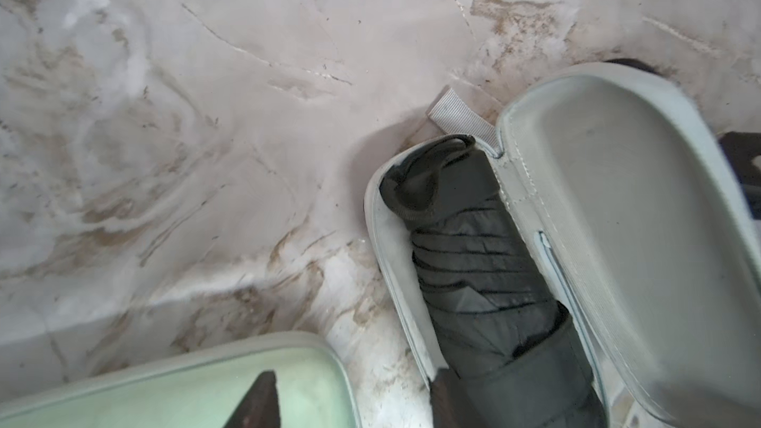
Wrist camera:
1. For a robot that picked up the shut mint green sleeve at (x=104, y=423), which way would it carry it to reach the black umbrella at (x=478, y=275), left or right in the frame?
right
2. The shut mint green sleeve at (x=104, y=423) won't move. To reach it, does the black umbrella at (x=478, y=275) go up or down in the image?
down
